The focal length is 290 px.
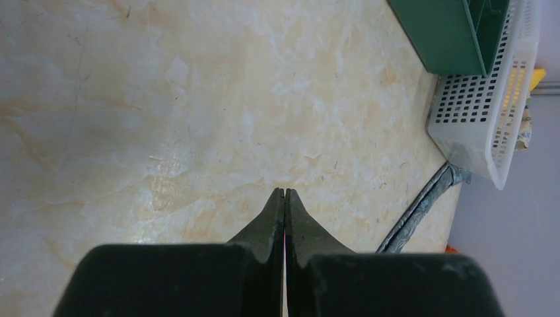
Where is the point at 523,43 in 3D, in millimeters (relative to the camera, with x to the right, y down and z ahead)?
(515, -247, 608)

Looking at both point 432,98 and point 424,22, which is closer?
point 424,22

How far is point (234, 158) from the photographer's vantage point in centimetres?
22.5

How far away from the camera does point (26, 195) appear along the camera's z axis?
140mm

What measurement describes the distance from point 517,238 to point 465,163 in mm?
357

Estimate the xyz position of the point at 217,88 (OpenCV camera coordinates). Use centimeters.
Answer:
(-4.8, -5.1, 20.5)

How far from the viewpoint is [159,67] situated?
17.5 centimetres

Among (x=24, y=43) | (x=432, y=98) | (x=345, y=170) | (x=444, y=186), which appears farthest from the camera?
(x=444, y=186)

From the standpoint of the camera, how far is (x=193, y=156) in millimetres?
199

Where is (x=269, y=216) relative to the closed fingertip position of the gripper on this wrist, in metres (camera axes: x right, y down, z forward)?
(-0.006, 0.002, -0.042)

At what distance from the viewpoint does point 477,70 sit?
40.9 cm

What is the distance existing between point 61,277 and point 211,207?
95mm

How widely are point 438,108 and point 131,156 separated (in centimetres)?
48.3

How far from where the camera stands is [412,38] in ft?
1.304

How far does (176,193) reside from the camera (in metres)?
0.195

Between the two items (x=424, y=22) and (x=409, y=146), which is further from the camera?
(x=409, y=146)

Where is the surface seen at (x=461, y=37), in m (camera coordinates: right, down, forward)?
(0.221, -0.152, 0.353)

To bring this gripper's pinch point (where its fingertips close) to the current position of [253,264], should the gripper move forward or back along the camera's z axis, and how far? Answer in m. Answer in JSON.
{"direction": "back", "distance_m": 0.107}

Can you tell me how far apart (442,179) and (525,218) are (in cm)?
31.6

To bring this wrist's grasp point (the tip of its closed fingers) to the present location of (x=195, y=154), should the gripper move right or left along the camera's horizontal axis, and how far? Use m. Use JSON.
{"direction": "left", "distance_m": 0.063}

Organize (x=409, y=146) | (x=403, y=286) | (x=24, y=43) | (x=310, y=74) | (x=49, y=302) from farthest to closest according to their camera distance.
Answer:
(x=409, y=146)
(x=310, y=74)
(x=49, y=302)
(x=24, y=43)
(x=403, y=286)

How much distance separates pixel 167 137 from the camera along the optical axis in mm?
185

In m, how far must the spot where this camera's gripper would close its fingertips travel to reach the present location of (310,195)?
0.155

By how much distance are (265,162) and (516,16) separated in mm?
462

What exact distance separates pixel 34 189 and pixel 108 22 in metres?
0.095

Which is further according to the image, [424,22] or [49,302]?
[424,22]

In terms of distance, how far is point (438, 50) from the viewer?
399 mm
